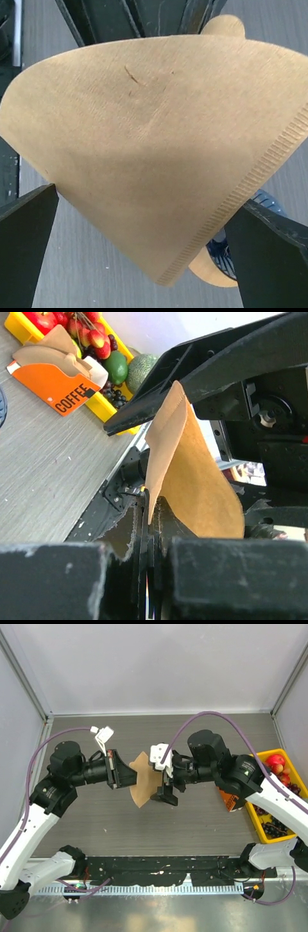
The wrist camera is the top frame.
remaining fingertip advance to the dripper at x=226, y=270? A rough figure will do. 21 mm
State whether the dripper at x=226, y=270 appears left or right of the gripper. right
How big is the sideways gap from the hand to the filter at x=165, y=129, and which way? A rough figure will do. right: 11 mm
